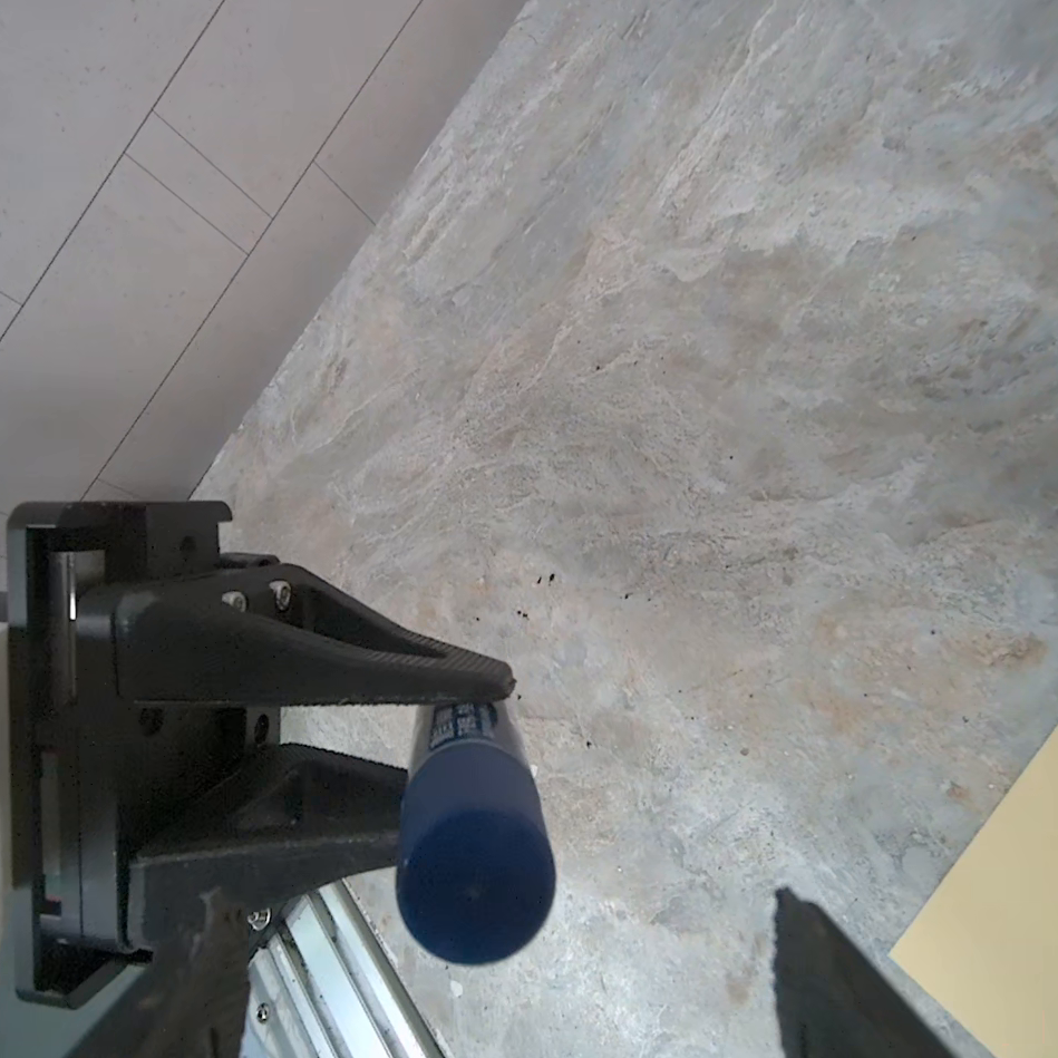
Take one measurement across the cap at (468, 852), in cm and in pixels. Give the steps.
Real span ≈ 2.3 cm
Opposite edges: (400, 852), (551, 852)
Apparent span = 551 - 400 = 151 px
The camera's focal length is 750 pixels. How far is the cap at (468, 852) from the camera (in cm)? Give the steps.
Depth = focal length · real span / apparent span = 750 · 2.3 / 151 = 11.4 cm
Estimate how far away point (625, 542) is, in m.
0.43
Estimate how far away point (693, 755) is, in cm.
37.1
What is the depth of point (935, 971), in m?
0.29
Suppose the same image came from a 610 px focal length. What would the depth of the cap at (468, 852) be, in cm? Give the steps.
Depth = focal length · real span / apparent span = 610 · 2.3 / 151 = 9.3 cm
